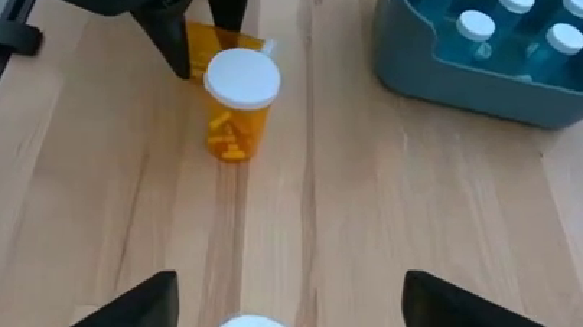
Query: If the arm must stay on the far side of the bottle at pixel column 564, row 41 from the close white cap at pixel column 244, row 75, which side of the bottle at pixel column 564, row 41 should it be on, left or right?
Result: Right.
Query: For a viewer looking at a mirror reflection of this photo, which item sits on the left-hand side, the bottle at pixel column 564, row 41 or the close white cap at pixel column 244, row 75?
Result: The bottle.
